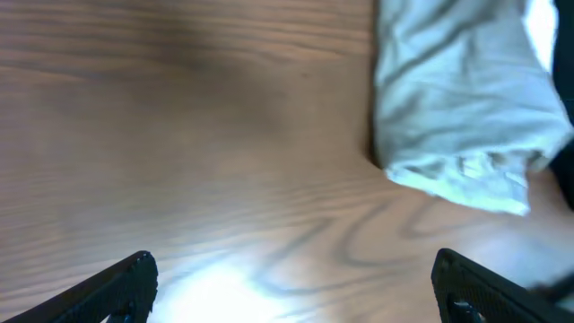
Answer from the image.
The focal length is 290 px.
Q: Determine the left-right offset of the white cloth near column 473, row 126 from the fingertips. In centimetres, please. Round it.
A: Looks like 22 centimeters right.
Q: find the forward offset of the white cloth near column 473, row 126 from the fingertips along the tool axis
In centimetres, please. Round it.
A: 26 centimeters forward.
